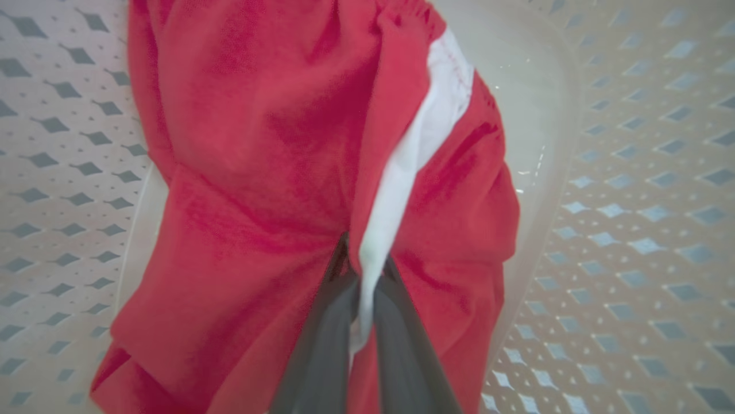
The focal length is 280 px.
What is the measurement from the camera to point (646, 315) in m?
0.083

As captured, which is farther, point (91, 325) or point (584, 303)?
point (91, 325)

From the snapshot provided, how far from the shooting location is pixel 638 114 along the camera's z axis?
100mm

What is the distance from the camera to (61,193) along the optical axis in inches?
4.08

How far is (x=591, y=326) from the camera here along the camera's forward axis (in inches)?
3.83

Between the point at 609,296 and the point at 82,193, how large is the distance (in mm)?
208

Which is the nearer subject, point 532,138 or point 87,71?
point 87,71

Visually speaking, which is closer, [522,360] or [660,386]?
[660,386]

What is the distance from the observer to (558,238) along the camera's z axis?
12.2cm

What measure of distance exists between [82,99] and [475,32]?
174mm

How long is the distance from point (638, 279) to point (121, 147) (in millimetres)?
208

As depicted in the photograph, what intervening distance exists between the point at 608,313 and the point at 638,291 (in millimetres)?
12

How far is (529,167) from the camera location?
138 millimetres

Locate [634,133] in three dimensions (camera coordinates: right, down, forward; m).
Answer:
(0.101, -0.027, 0.102)

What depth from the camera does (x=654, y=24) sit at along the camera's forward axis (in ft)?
0.293

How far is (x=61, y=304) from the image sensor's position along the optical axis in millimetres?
111

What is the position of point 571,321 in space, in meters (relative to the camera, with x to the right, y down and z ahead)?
(0.078, 0.045, 0.104)

